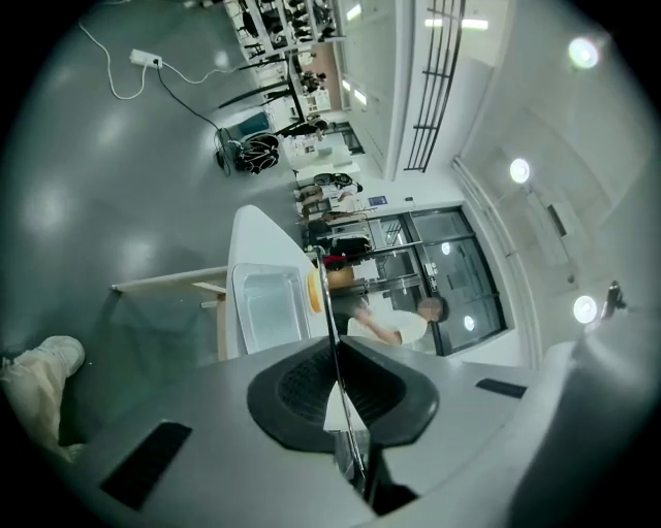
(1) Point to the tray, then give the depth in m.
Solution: column 268, row 304, 0.24 m
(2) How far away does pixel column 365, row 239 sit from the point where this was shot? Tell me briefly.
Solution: About 3.02 m from the camera.
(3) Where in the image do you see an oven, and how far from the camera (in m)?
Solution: I don't see the oven anywhere in the frame.
